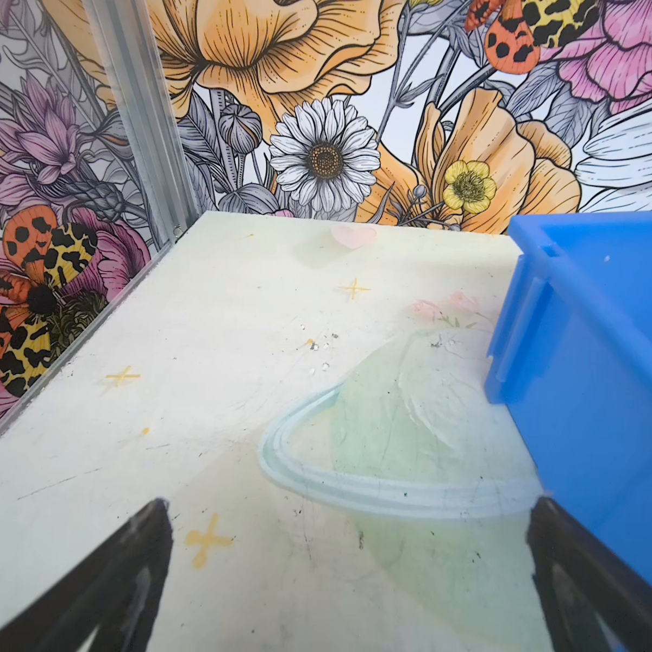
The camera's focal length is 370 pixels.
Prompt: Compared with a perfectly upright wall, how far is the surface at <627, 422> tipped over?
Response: About 7°

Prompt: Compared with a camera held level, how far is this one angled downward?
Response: About 42°

